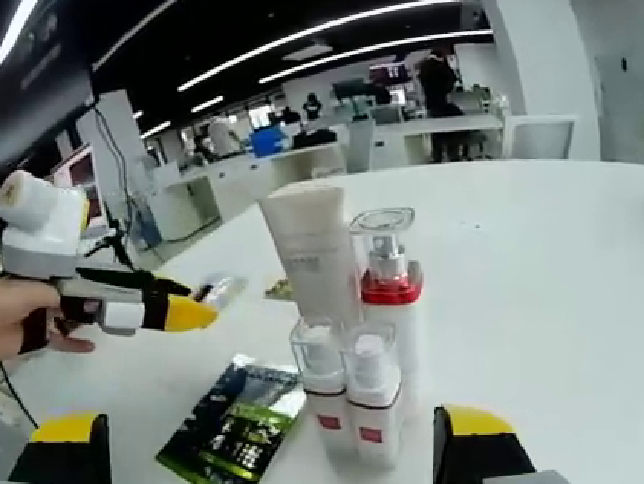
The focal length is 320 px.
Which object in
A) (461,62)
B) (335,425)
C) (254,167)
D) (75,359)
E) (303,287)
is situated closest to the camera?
(335,425)

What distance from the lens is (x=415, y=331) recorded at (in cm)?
19.5

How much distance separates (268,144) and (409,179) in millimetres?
2158

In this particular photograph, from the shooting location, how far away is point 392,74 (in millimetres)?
4579

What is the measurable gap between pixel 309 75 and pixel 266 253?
17.685ft

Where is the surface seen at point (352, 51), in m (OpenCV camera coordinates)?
(0.626, -3.193, 4.761)

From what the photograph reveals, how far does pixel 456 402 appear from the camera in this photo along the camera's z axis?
23.7cm

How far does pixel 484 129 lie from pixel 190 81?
4614 millimetres

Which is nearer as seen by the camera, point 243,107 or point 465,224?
point 465,224

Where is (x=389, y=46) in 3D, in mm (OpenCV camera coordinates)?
(1243, -3266, 4659)

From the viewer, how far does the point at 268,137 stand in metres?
2.83

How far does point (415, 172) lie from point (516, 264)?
670 mm

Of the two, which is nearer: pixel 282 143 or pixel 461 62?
pixel 282 143

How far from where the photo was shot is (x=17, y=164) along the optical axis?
612 mm

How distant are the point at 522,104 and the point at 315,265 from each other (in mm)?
2831

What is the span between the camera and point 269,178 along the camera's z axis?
276.8cm

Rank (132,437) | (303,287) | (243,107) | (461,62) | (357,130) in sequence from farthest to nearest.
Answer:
1. (243,107)
2. (461,62)
3. (357,130)
4. (132,437)
5. (303,287)

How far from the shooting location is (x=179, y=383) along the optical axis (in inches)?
12.97

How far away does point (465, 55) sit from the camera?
14.398 ft

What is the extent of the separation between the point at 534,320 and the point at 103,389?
54.6 centimetres

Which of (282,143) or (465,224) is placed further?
(282,143)

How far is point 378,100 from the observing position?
452.4cm

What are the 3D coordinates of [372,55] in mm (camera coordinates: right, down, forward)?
(962, -3148, 4818)
